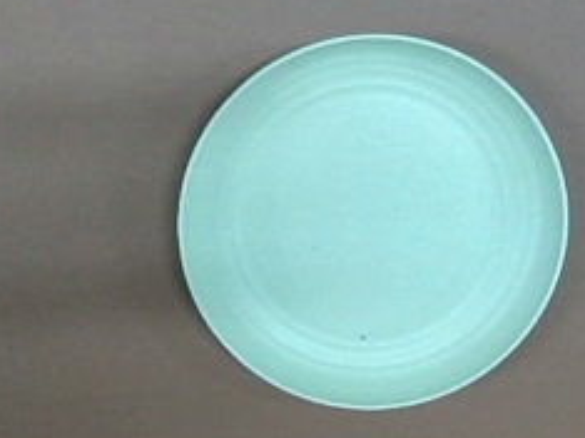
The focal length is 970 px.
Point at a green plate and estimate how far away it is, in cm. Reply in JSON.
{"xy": [369, 220], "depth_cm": 57.5}
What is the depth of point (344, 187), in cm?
57.0
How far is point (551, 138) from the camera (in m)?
0.563
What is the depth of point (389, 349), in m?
0.596
